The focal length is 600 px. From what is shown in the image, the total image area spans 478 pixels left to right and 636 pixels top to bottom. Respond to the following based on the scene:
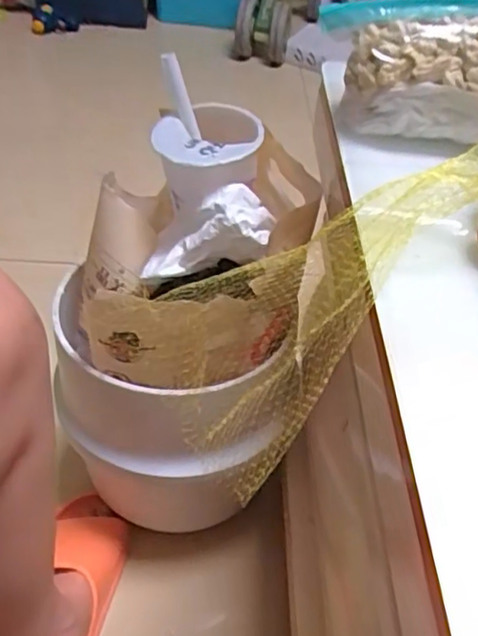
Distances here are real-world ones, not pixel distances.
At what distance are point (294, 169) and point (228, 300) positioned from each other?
0.13m

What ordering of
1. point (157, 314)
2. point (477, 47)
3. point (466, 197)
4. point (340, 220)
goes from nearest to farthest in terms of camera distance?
point (466, 197)
point (340, 220)
point (477, 47)
point (157, 314)

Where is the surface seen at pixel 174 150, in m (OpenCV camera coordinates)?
(-0.049, -0.129, 0.483)

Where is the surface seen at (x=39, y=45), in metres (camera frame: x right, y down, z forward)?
(-0.536, -0.735, 1.736)

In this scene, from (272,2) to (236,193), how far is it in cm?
154.5

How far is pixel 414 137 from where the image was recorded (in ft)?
1.36

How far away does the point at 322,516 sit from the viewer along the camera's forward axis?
1.934ft

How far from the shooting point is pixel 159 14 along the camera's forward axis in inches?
75.43

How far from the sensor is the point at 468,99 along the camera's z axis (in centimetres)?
39.2

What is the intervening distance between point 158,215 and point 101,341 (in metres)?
0.17

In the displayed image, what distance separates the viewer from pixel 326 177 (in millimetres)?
474

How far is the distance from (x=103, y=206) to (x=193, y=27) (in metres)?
1.66

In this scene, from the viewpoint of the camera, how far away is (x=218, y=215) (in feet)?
1.56

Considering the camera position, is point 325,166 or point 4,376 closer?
point 4,376

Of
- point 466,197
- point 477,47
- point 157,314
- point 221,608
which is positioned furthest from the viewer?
point 221,608

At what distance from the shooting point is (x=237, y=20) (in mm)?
1883

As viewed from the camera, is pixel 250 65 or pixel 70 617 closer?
pixel 70 617

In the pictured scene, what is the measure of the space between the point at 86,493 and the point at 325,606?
1.019ft

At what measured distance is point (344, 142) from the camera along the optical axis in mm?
418

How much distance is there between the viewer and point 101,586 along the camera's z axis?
1.972ft

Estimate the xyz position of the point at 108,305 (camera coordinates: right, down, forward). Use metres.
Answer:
(-0.096, -0.008, 0.461)

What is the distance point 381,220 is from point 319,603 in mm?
401

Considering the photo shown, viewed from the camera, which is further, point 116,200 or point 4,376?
point 116,200
